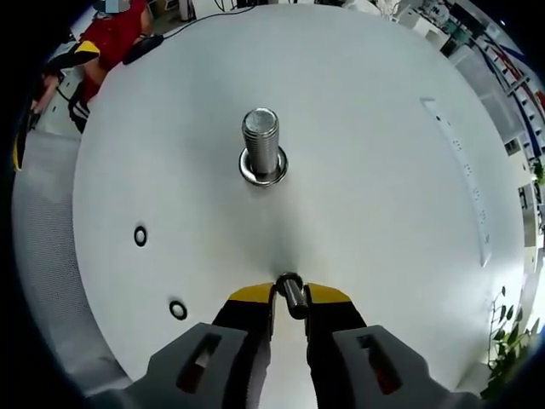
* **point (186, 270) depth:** 13.0cm.
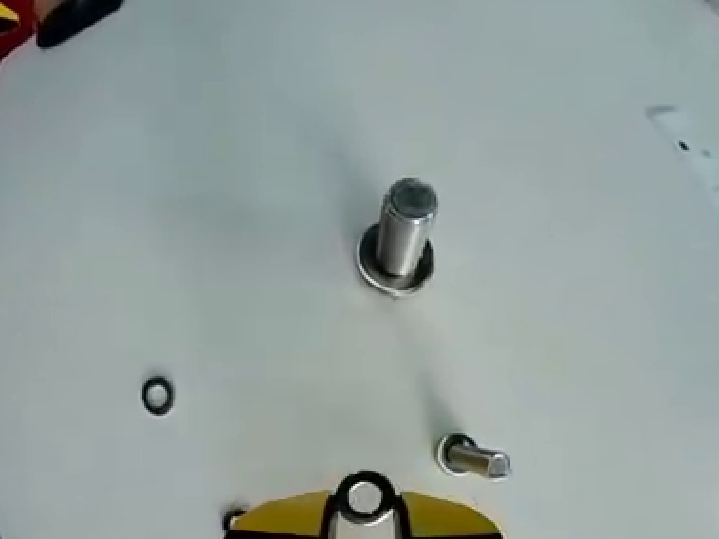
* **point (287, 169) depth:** 22.4cm.
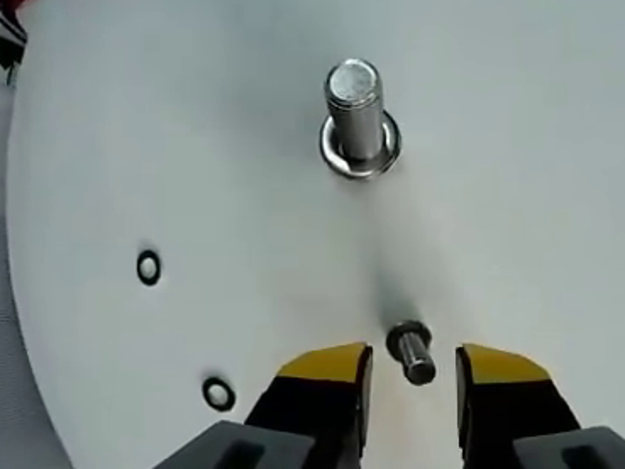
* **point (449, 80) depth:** 16.9cm.
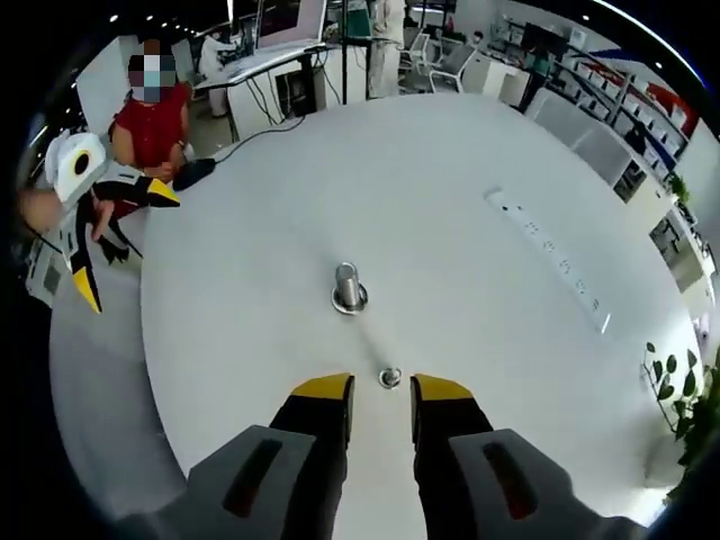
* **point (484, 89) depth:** 204.4cm.
